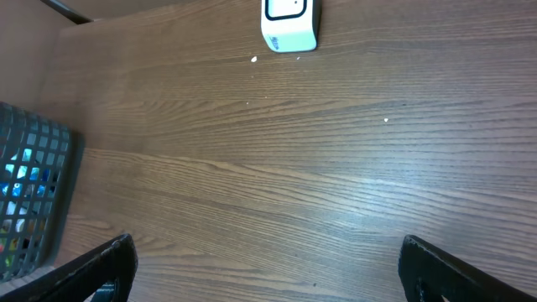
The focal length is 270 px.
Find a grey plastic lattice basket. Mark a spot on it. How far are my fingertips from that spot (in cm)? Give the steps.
Where the fingertips would meet: at (265, 249), depth ≈ 9.5 cm
Grey plastic lattice basket: at (39, 145), depth ≈ 59.2 cm
Ahead = object depth - fingertip depth = 59.2 - 9.5 = 49.7 cm
Right of the fingertips ≈ -49.7 cm
Down from the fingertips ≈ -4.4 cm
Distance = √(ahead² + right² + down²) = √(49.7² + (-49.7)² + (-4.4)²) = 70.4 cm
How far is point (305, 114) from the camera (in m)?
0.457
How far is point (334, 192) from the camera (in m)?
0.409
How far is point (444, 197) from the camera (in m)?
0.350
